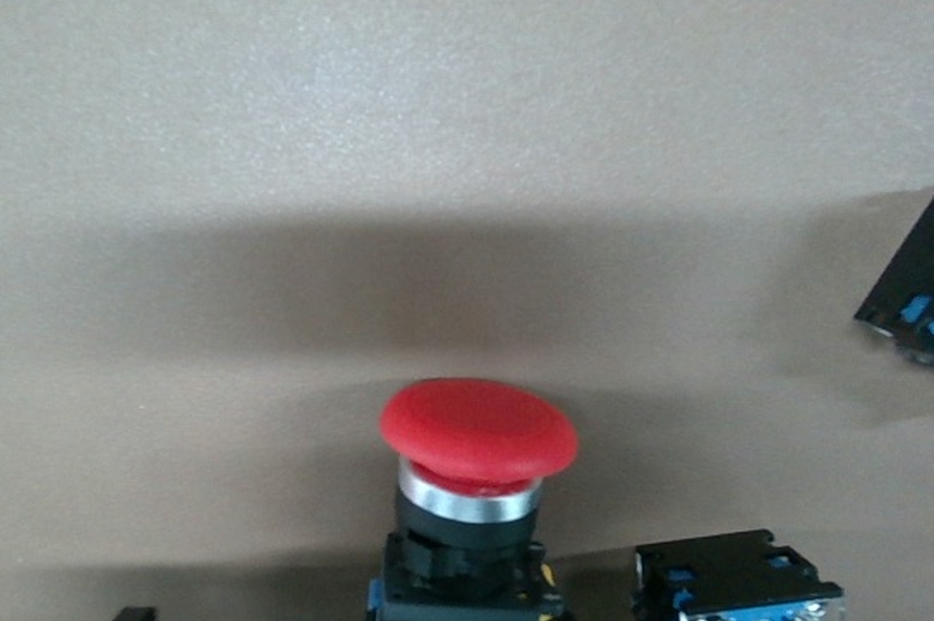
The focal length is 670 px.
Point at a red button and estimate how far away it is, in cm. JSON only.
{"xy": [478, 436], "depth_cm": 12.3}
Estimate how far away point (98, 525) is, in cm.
15.8
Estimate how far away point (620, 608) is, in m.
0.165
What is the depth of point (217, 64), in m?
0.131
